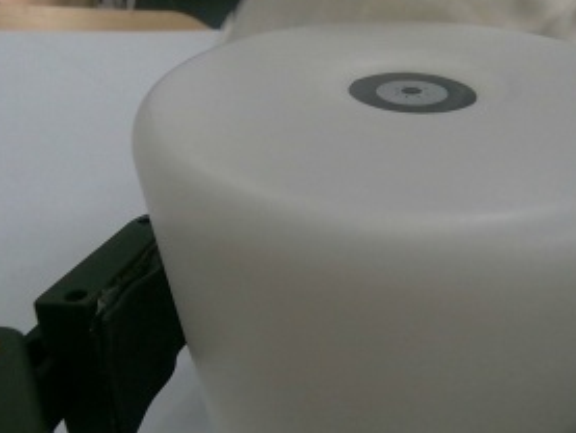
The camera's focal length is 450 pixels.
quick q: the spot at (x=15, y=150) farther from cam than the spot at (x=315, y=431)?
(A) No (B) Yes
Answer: (B) Yes
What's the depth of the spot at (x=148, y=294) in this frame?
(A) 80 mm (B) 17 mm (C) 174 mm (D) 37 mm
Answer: (A) 80 mm
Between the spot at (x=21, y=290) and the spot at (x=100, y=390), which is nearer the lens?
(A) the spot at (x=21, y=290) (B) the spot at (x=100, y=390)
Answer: (B) the spot at (x=100, y=390)
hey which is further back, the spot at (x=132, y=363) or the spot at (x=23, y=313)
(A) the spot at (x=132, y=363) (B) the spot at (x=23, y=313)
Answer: (B) the spot at (x=23, y=313)
